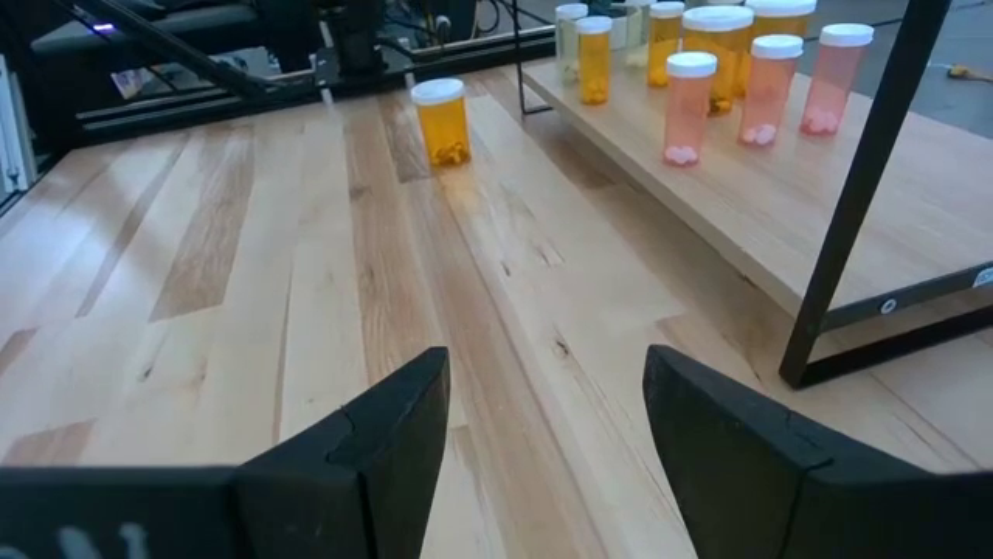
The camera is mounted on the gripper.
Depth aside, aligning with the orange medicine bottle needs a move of 7 centimetres to the left and 3 centimetres up.
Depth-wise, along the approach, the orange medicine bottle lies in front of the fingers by 36 centimetres.
